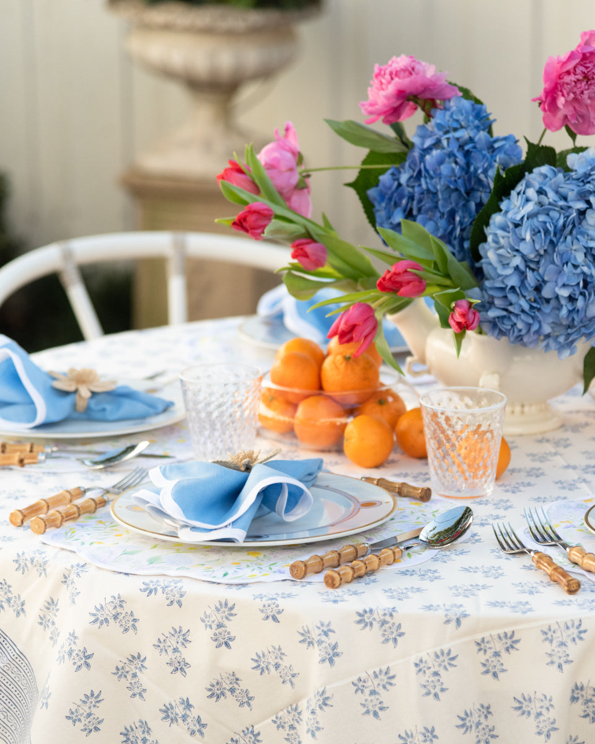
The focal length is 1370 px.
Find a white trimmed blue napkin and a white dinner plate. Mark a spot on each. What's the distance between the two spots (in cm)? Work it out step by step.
White trimmed blue napkin: at (226, 496), depth ≈ 127.9 cm
White dinner plate: at (316, 526), depth ≈ 126.5 cm
Difference in the image plane ≈ 8.8 cm
Depth difference = 127.9 - 126.5 = 1.4 cm
Straight-line distance = sqrt(difference in the image plane^2 + depth difference^2) = sqrt(8.8^2 + 1.4^2) = 8.9 cm
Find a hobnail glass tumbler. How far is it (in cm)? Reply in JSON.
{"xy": [462, 439], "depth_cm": 136.9}
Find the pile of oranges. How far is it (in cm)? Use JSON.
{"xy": [343, 404], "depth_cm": 151.0}
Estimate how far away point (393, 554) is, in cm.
123.3
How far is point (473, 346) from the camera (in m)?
1.537
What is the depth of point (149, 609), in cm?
119.0
